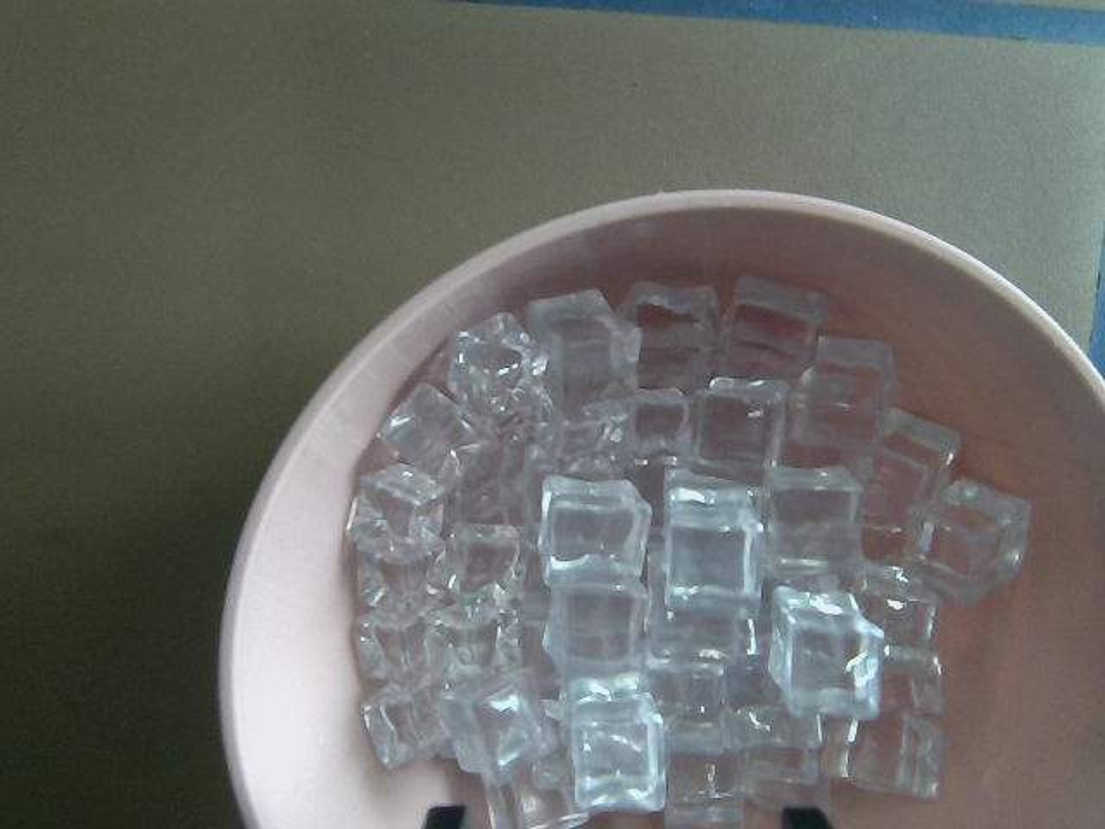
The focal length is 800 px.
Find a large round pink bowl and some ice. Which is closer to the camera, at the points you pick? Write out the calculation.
Large round pink bowl: at (991, 370), depth ≈ 18.3 cm
Ice: at (964, 539), depth ≈ 20.5 cm
Comparison: 18.3 < 20.5
Closer: large round pink bowl
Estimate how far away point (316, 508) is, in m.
0.186
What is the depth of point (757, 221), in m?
0.161
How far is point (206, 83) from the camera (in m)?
0.237
